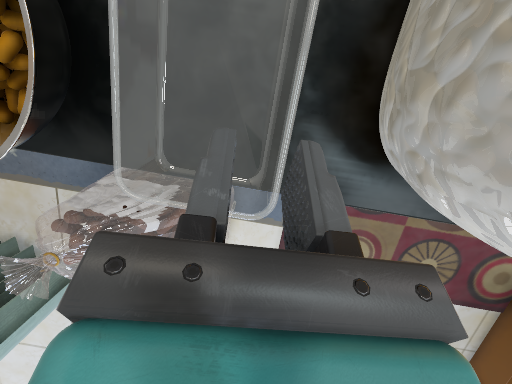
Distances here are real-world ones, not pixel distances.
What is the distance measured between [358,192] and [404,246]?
0.50 meters

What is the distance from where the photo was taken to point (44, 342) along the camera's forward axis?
0.85 m

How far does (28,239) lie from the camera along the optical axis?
71.5 cm

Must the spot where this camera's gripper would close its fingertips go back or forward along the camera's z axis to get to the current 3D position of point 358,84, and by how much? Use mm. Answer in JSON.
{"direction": "forward", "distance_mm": 94}

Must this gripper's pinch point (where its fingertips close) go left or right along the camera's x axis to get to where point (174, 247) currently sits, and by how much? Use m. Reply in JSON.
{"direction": "left", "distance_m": 0.023}

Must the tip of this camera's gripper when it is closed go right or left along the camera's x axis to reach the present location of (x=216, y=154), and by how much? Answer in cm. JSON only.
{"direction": "left", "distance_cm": 1.8}

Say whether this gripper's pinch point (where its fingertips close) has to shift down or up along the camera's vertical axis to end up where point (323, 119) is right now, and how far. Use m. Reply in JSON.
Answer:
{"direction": "up", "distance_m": 0.053}

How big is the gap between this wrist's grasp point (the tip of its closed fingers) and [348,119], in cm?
14.3

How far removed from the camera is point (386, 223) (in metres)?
0.63

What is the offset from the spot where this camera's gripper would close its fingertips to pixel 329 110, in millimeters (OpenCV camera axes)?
(64, -60, 103)

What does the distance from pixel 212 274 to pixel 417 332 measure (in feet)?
0.17

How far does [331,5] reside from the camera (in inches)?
8.12

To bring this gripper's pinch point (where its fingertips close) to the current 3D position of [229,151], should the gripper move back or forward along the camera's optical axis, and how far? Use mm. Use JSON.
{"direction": "back", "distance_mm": 27}

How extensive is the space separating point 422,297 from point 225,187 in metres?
0.07

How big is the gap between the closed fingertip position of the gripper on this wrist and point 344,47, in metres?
0.15

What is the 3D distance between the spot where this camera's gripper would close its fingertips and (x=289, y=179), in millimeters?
16

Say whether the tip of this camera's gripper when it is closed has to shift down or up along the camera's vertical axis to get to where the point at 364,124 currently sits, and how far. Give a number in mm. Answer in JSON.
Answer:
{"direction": "up", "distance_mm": 48}

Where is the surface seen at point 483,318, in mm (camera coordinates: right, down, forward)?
(639, 355, 716)

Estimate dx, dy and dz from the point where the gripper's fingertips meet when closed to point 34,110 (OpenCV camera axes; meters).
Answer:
(-0.149, -0.040, 0.038)

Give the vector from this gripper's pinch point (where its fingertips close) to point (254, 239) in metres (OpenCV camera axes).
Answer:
(-0.007, 0.140, 0.542)
